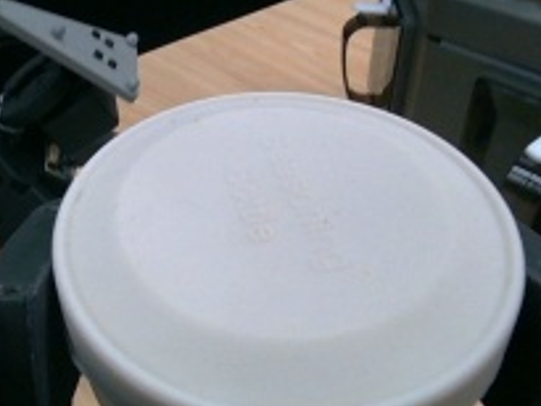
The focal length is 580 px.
estimated depth of point (x=241, y=177): 79 mm
which nearer point (x=391, y=64) vs point (x=529, y=138): Point (x=529, y=138)
point (x=315, y=38)/point (x=497, y=170) farther from lens: Point (x=315, y=38)
lens-to-point (x=135, y=351) distance: 59 mm
camera-to-point (x=368, y=262) distance: 70 mm
